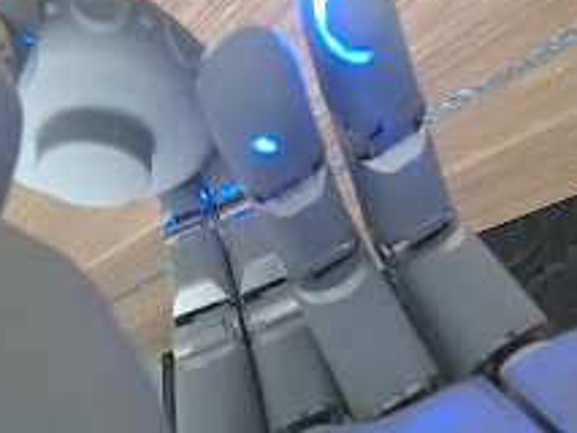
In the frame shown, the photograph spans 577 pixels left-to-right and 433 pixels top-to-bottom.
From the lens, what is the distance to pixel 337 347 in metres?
0.106

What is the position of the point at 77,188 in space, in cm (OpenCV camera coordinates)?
(-4.8, -0.5, 14.0)

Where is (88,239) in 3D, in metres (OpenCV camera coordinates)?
(-0.189, 0.022, 0.578)

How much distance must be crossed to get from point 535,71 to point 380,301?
14.35 inches

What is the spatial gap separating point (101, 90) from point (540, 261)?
1.917ft

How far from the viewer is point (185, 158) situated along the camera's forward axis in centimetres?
14.6

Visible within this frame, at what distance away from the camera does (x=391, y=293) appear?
0.111 m

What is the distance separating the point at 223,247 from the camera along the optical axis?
0.148m

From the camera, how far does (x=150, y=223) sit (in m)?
0.566

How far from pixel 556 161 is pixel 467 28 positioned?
22.0 cm

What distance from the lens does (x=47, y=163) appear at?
0.435ft

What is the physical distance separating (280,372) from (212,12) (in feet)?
0.844

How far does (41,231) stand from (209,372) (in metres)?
0.474

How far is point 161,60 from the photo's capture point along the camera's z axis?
0.134 metres

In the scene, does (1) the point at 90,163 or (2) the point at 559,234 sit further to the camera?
(2) the point at 559,234

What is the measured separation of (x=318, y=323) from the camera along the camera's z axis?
11.2 centimetres

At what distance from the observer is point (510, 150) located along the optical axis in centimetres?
51.8

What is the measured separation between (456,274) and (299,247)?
2.9 centimetres

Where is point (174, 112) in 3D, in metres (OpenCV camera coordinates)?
(-0.025, -0.021, 0.139)
